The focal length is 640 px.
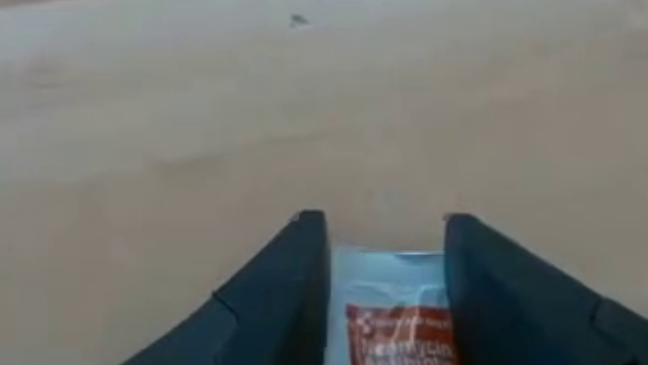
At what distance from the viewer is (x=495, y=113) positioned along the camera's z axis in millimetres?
115

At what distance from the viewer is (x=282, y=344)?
0.064 metres

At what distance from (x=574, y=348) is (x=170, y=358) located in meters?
0.039

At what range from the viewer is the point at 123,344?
0.318 feet

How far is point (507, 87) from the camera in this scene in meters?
0.117

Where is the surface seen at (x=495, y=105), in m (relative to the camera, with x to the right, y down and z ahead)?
(0.031, -0.014, 0.115)

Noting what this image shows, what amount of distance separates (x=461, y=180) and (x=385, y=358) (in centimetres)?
3.5

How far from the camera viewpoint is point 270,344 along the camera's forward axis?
0.208ft

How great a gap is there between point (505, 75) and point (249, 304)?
7.1 cm

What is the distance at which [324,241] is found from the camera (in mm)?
94

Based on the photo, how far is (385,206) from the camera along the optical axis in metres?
0.107

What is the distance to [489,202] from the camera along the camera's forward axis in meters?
0.109

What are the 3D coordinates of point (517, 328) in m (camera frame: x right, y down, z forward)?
(0.023, 0.017, 0.075)

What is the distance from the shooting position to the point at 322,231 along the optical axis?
0.096 m

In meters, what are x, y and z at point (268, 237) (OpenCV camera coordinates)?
(-0.009, 0.009, 0.104)

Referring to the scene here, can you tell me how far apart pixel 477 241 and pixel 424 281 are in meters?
0.011
